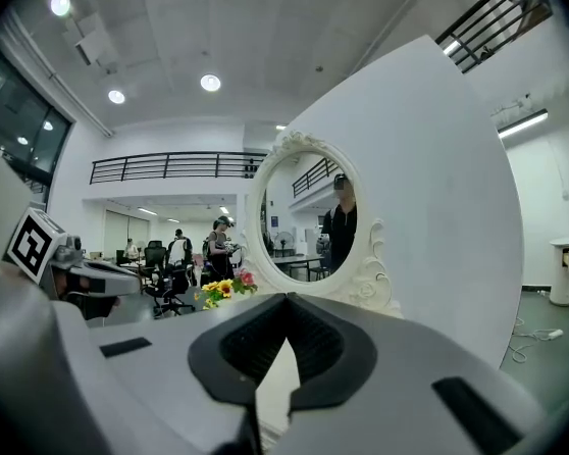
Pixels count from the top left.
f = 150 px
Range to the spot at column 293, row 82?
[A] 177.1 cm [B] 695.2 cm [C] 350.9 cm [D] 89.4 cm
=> C
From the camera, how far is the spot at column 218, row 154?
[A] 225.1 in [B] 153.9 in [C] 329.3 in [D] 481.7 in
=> B
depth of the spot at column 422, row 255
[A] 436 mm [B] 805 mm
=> A
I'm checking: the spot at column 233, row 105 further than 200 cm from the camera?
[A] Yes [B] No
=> A
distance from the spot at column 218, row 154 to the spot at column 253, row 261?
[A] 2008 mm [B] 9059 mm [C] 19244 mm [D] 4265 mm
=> D
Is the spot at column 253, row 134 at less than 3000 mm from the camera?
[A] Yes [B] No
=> B
